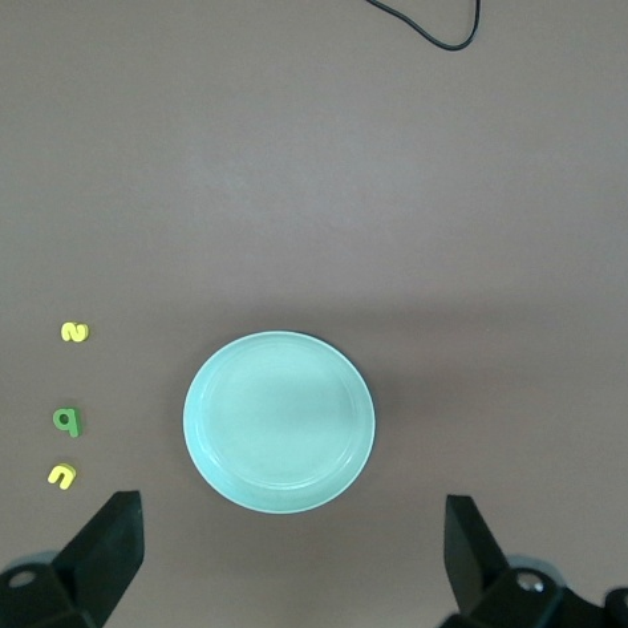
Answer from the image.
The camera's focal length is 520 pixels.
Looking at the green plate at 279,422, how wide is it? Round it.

20 centimetres

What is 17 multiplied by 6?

102

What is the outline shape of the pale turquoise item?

Round, like a circle

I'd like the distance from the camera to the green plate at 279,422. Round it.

55 centimetres

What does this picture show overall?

A pale turquoise plate and three small colourful letters lie on a grey-brown surface, with black gripper fingers at the bottom and a dark cable at the top.

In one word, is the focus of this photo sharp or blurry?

Sharp

